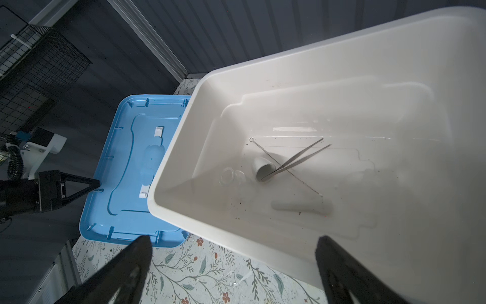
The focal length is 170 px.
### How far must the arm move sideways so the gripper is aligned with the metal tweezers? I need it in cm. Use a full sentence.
For the fingers to line up with the metal tweezers, the hand should shift 10.8cm to the right.

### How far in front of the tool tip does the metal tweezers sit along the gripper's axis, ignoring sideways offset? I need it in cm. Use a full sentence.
Along where the gripper points, the separation between its tips and the metal tweezers is 22.6cm.

